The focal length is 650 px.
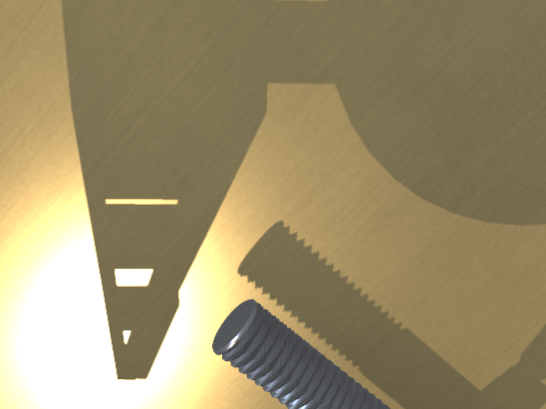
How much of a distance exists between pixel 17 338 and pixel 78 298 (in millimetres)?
16

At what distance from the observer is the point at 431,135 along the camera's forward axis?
0.118 m

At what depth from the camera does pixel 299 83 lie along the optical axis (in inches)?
4.49

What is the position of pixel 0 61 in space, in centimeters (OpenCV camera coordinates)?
(-4.6, -2.4, 11.2)

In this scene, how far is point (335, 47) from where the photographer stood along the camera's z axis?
0.112 meters

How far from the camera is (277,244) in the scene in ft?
0.409

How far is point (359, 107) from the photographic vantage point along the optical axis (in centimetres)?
11.6

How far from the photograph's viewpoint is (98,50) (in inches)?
4.41

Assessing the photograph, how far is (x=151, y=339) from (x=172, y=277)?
0.049ft

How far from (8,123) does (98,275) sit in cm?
3.2

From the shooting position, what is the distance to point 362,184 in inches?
4.75

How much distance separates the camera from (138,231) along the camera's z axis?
0.405ft

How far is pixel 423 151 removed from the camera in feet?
0.389

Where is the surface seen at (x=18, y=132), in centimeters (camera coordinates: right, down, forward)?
(-4.5, -1.3, 11.7)

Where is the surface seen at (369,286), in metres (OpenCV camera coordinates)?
(0.019, 0.016, 0.128)
